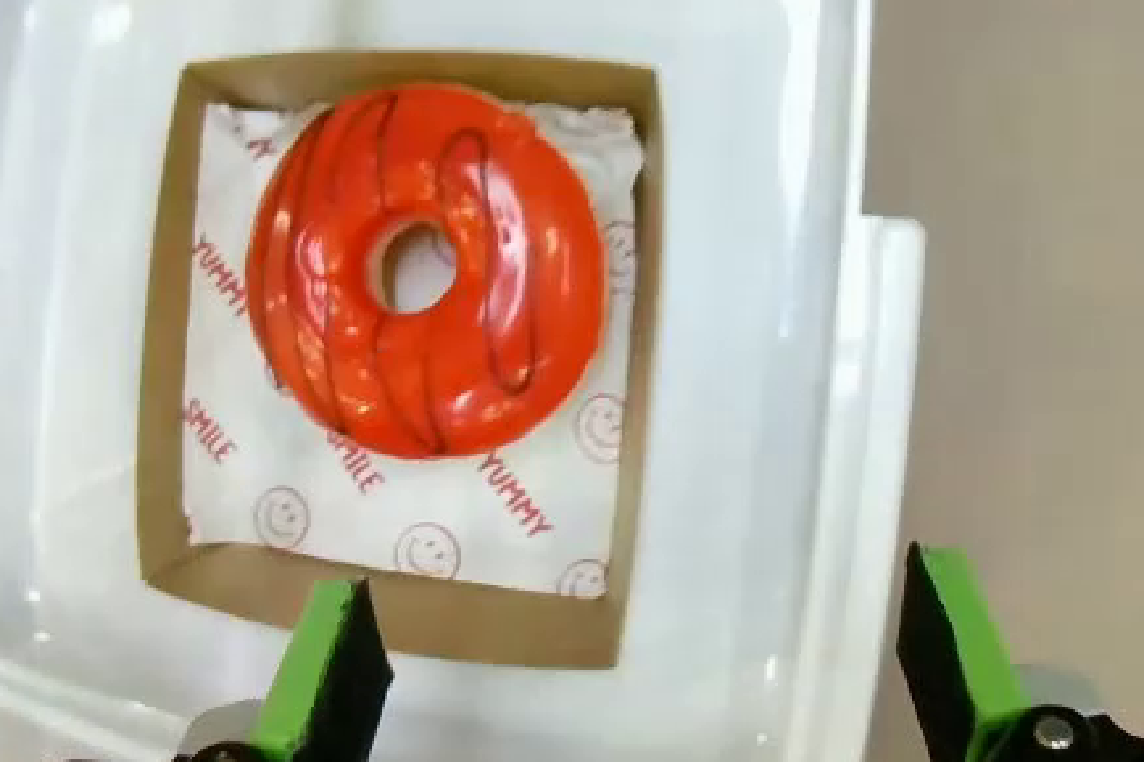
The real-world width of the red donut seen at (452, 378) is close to 3.5 inches.
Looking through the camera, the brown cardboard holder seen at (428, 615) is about 9.2 inches away.
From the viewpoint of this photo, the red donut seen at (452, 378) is 8.5 inches away.
